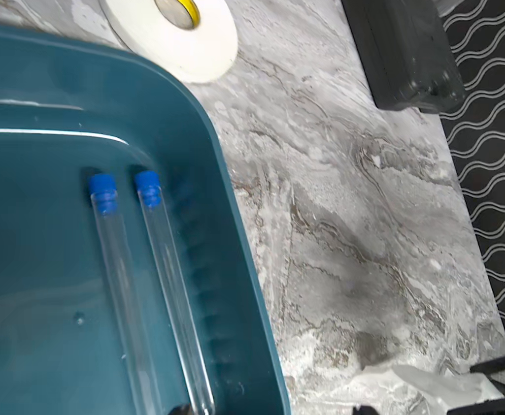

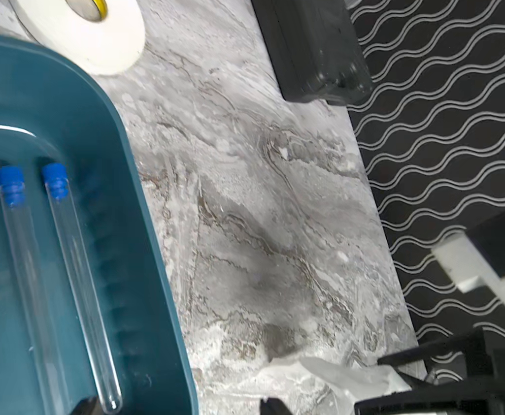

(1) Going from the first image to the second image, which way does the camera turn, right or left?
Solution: right
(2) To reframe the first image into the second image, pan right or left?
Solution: right
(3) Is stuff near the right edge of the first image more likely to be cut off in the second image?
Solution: no
